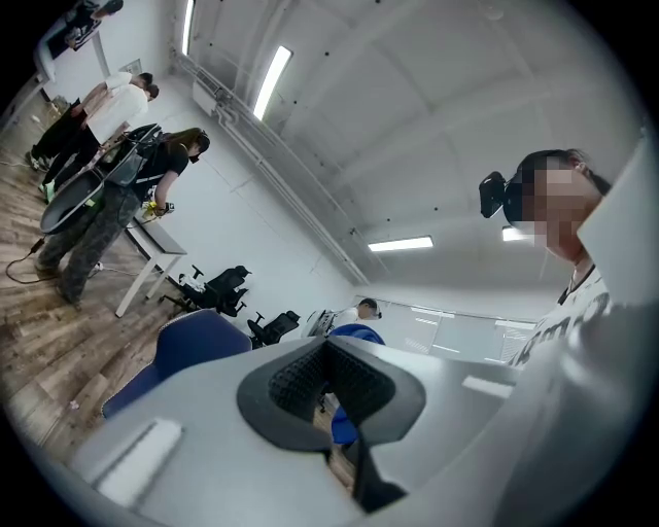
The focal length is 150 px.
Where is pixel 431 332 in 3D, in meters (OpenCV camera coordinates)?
(1.758, 1.208, 2.102)

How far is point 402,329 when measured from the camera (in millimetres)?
2501

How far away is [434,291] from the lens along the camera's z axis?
258.6cm

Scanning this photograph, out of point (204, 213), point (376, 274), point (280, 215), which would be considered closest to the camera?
point (204, 213)

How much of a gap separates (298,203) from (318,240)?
115.7cm

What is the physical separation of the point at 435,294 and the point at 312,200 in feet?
10.795

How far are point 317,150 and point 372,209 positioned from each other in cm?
171.0

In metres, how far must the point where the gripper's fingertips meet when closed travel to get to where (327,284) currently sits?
3.743

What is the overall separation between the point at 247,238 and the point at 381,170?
9.222ft

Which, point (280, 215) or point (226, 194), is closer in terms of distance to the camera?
point (226, 194)

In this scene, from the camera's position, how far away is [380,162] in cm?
236.5

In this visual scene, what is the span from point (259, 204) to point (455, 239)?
13.040 ft

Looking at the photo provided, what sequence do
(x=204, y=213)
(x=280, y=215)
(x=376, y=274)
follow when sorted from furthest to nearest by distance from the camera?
(x=376, y=274)
(x=280, y=215)
(x=204, y=213)

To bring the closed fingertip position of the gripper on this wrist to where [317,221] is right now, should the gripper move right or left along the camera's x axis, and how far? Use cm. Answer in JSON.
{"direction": "left", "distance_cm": 14.3}

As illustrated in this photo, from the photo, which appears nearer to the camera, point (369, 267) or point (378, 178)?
point (378, 178)

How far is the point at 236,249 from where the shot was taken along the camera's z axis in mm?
2702

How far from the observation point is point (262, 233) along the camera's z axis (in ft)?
9.874

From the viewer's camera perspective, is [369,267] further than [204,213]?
Yes

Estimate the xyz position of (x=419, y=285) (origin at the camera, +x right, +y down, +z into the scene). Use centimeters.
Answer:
(197.0, 54.7, 289.8)

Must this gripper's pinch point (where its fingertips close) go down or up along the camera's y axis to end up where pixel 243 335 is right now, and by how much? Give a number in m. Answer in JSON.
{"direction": "down", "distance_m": 0.315}

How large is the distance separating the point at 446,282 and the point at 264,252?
11.905 ft

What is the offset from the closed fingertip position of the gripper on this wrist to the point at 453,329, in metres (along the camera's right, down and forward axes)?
(2.018, 1.058, 1.788)

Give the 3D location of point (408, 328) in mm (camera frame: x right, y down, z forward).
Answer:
(1496, 1245, 2438)

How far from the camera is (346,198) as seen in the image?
11.355 feet

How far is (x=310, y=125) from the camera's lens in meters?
2.371

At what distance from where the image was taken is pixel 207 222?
2420 mm

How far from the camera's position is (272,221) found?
10.316 feet
